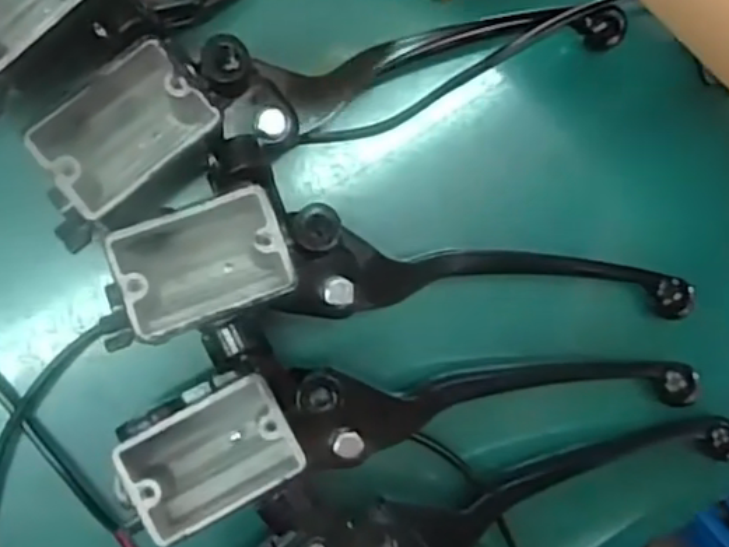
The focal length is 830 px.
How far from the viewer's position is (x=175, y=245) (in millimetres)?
276

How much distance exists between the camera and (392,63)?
322 millimetres

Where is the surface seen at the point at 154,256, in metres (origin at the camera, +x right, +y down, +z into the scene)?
(-0.070, -0.006, 0.273)

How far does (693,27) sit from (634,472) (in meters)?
0.18

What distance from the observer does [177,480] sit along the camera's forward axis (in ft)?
0.92

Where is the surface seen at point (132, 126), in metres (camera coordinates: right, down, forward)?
(-0.078, -0.049, 0.276)

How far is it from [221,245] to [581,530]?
188mm

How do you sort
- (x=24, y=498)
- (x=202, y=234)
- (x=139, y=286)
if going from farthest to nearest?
1. (x=24, y=498)
2. (x=202, y=234)
3. (x=139, y=286)

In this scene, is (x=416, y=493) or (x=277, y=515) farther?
(x=416, y=493)

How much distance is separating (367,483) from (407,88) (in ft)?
0.50

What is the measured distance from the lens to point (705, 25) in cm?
27.0

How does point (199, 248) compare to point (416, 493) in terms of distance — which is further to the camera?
point (416, 493)

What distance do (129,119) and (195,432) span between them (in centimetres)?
10.9

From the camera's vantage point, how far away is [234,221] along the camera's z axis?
0.28 meters

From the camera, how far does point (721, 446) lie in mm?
332

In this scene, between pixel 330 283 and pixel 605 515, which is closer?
pixel 330 283

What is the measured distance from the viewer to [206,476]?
11.15 inches

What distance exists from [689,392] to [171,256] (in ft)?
0.68

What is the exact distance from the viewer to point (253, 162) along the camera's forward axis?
27.2cm

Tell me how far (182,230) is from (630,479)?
8.29 inches

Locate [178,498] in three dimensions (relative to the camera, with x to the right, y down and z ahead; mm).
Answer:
(-63, 76, 279)

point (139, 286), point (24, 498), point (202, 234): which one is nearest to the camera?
point (139, 286)

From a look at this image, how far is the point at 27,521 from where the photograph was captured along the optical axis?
320mm
